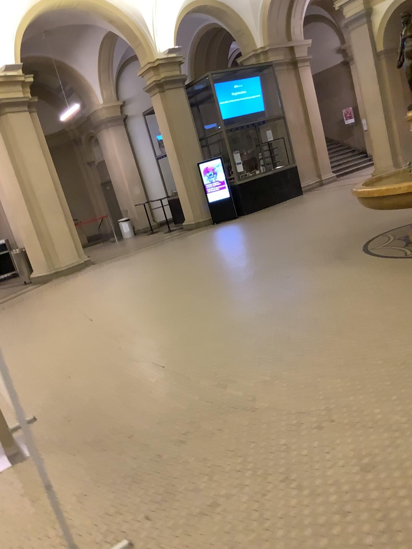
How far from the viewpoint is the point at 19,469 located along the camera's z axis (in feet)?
9.06

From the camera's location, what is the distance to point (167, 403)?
10.3 ft

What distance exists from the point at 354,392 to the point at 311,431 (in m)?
0.42

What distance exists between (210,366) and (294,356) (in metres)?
0.65

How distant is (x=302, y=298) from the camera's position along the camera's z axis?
14.9 feet

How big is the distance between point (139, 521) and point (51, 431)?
1.36 metres

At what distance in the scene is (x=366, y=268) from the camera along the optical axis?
193 inches

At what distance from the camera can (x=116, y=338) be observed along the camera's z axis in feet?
15.8

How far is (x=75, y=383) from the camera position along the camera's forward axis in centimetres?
390

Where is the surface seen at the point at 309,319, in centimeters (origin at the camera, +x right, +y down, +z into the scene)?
(90, 44, 395)

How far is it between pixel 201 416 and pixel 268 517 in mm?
989

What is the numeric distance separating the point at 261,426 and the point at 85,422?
51.9 inches

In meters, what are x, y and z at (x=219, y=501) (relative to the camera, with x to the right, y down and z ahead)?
(0.06, 1.06, 2.06)

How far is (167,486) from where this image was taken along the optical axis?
2268 millimetres

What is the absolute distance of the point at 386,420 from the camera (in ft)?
7.60

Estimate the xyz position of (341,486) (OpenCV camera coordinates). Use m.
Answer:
(0.58, 0.93, 1.95)

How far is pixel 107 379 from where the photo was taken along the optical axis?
382cm
